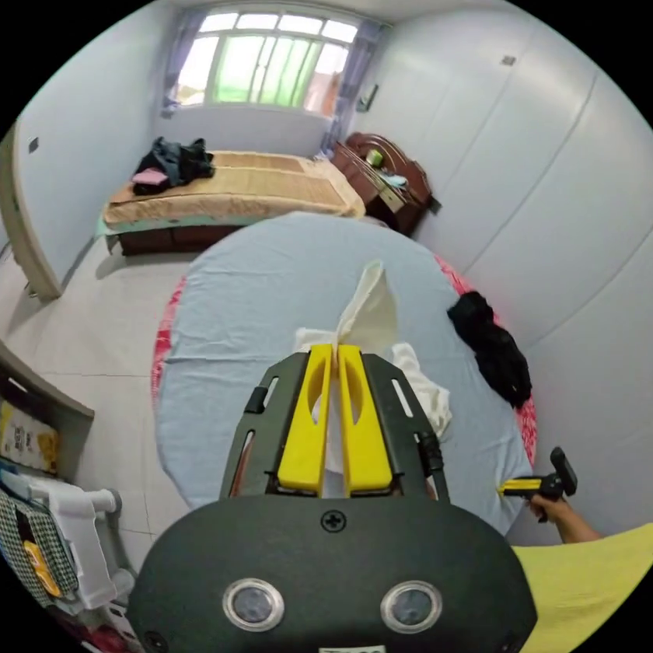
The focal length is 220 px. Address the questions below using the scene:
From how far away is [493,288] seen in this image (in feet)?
3.409

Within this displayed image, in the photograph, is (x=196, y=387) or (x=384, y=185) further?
(x=384, y=185)

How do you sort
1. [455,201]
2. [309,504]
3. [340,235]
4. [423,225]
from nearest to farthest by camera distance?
[309,504] < [340,235] < [455,201] < [423,225]

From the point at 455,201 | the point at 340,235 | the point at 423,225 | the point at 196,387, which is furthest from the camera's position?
the point at 423,225

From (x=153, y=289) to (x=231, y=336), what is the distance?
1575mm

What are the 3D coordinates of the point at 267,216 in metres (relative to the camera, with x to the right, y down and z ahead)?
(-0.468, -0.886, 1.623)

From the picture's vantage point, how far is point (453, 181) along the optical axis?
48.10 inches

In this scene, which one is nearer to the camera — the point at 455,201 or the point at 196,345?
the point at 196,345

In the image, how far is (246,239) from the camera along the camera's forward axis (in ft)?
2.388

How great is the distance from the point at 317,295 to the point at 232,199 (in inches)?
55.68

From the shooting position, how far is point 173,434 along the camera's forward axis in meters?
0.334

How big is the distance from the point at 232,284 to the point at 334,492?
580mm

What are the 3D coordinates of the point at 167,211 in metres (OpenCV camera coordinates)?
(-1.247, -0.944, 1.350)

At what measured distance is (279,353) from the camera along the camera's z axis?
50.1cm

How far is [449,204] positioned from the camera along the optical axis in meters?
1.288

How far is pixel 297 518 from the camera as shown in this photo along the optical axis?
0.136 ft

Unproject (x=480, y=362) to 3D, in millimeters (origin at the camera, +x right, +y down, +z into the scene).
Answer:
(578, 122, 691)

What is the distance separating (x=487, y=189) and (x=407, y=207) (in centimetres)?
61.7

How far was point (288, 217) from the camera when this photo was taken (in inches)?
34.67

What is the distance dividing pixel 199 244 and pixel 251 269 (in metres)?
1.601

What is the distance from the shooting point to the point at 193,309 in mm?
509

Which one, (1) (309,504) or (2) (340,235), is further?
(2) (340,235)

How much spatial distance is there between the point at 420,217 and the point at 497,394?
4.804ft
